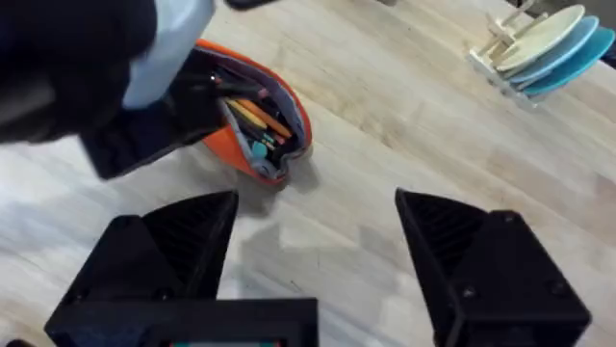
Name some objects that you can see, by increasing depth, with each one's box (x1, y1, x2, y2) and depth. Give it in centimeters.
1. orange pencil case: [194, 40, 312, 184], 38.3 cm
2. blue plate: [509, 16, 599, 83], 42.4 cm
3. blue plate: [524, 27, 615, 95], 42.8 cm
4. orange pencil: [237, 99, 292, 139], 42.9 cm
5. cream plate: [496, 5, 585, 71], 45.2 cm
6. white dish rack: [467, 0, 550, 109], 52.6 cm

